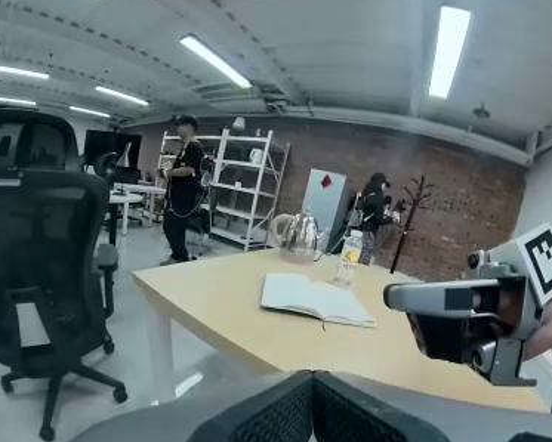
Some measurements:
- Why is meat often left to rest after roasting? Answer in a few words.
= To keep it juicy
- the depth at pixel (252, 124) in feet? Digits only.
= 15.0
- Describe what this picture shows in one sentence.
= A light wooden table in a workshop-like office holds an open book, a bottle and a clear pot, with robot parts close to the camera, a black office chair on the left, and two people in dark clothes near white shelves and a brick wall.
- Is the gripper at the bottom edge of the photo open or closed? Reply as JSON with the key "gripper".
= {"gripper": "closed"}
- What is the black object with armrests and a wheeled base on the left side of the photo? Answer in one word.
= Chair
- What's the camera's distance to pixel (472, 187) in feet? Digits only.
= 8.7
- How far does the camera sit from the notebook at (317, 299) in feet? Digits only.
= 1.8
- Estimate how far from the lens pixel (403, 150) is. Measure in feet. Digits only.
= 10.5
